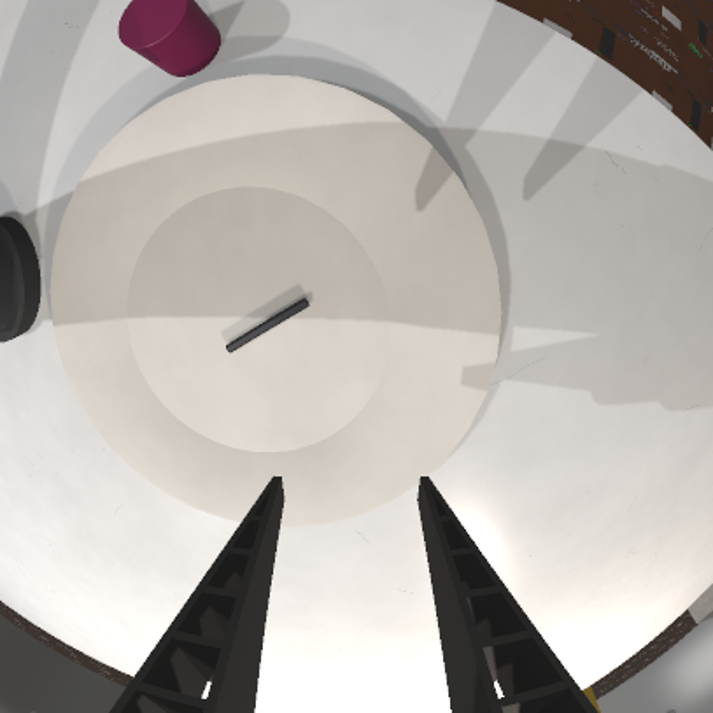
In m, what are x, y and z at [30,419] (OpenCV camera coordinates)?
(-0.273, 0.056, 0.227)

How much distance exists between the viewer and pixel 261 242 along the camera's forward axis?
6.97 inches

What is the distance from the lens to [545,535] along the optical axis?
26.0 centimetres

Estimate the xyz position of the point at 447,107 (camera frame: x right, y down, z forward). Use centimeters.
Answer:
(4.6, -12.4, 15.4)

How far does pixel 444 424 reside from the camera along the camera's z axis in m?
0.203

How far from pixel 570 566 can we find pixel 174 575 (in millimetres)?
379

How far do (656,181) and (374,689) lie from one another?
0.653m

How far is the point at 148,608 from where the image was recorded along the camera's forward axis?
1.048ft

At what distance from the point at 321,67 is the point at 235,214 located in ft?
0.290

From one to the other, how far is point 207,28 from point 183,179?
0.081 metres

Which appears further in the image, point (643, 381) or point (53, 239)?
point (643, 381)

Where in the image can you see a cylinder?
[170,30]

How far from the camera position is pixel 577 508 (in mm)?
250

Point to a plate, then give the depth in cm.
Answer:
(249, 246), 17.8 cm

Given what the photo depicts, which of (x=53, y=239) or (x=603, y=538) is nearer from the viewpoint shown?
(x=53, y=239)

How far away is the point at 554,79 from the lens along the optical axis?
0.144 metres

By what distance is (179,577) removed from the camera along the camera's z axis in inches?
11.26

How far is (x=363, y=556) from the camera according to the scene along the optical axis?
0.263 metres
